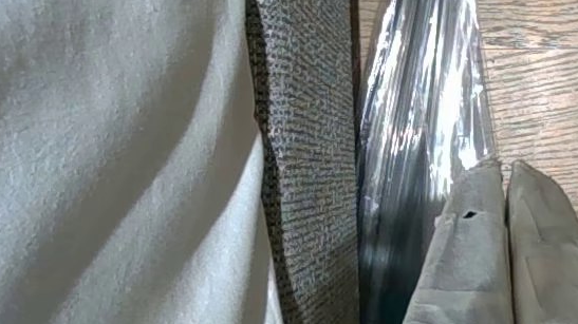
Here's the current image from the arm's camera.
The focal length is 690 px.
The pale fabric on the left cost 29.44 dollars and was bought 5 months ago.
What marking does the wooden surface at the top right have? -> Wavy wood grain lines
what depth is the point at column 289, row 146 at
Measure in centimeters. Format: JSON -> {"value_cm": 31.8}
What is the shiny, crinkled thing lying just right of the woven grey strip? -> Clear plastic wrapping
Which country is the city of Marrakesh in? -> Marrakesh is in Morocco.
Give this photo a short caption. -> Pale fabric and shiny plastic over a wood surface
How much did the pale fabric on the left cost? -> The pale fabric on the left cost 29.44 dollars.
